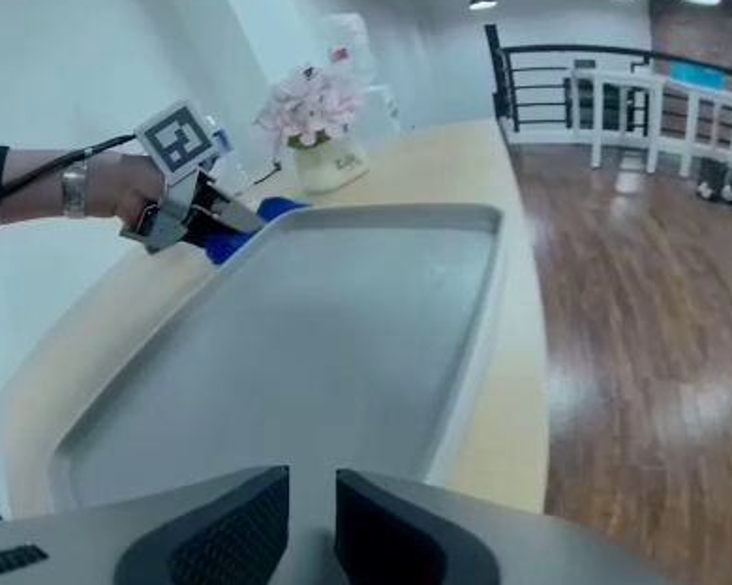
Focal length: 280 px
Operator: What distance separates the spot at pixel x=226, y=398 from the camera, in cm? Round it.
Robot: roughly 15 centimeters
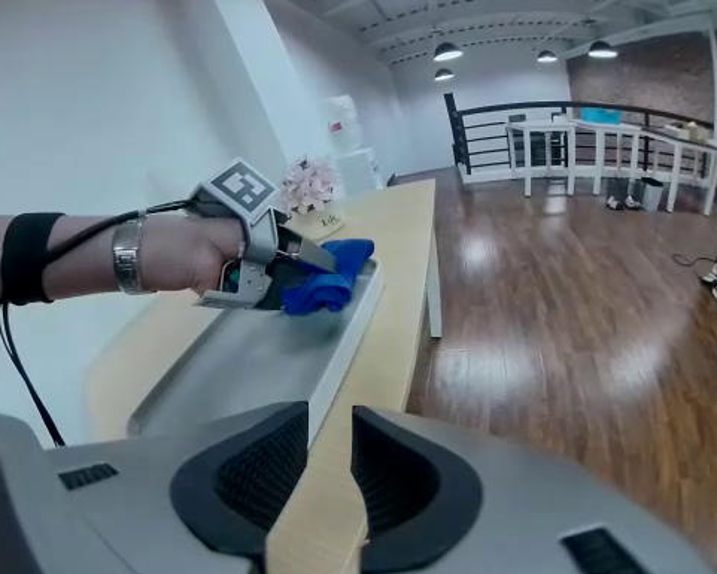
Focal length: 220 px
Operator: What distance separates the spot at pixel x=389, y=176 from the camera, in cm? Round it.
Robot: roughly 388 centimeters
